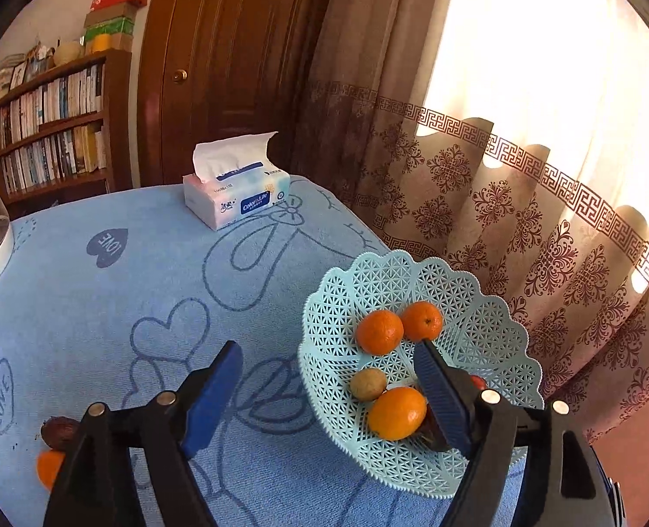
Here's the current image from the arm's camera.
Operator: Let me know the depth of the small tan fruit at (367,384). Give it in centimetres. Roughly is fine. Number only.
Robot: 18
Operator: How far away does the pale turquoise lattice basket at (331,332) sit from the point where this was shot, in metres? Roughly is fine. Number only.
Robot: 0.21
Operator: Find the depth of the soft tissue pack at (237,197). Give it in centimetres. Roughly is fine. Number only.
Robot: 31
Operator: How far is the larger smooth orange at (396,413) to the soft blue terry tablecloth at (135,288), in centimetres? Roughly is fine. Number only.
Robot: 26
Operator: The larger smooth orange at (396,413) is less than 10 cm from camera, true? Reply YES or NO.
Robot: NO
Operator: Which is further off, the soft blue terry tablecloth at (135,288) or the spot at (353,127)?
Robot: spot at (353,127)
